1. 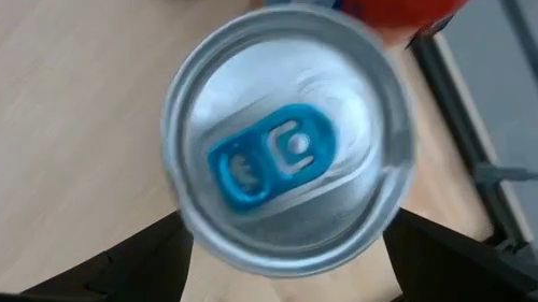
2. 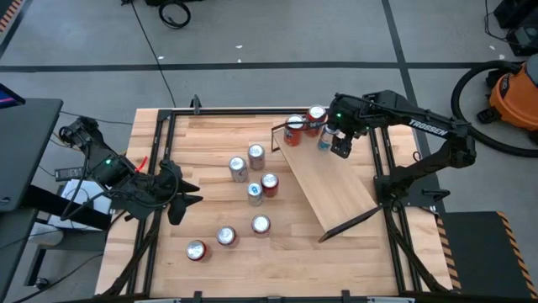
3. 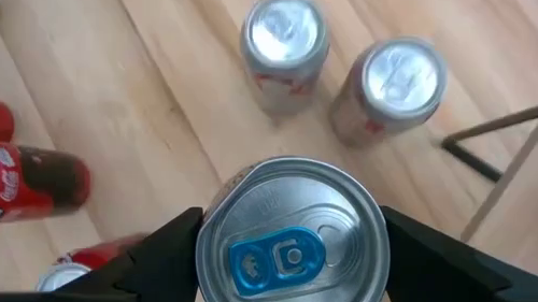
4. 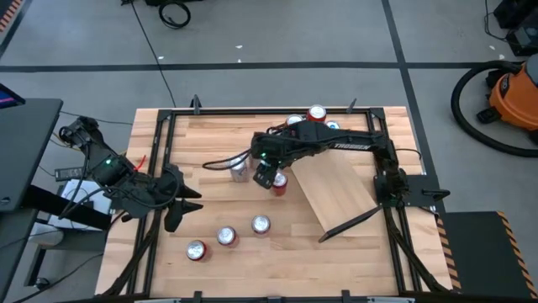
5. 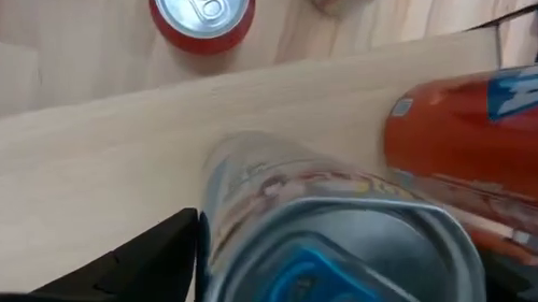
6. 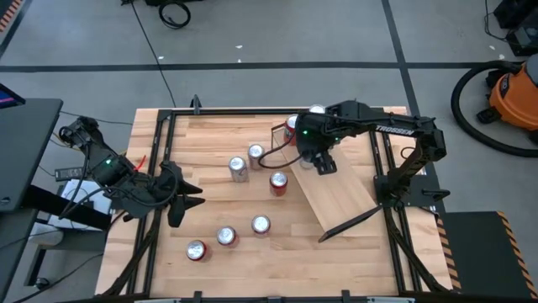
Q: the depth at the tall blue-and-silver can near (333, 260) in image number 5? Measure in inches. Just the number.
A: 2.4
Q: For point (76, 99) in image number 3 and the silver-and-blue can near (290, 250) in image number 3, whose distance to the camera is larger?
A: point (76, 99) in image number 3
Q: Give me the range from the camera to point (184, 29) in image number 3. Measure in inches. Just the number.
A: 14.7
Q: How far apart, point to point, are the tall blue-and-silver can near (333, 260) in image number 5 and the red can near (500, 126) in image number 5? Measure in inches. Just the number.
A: 3.6
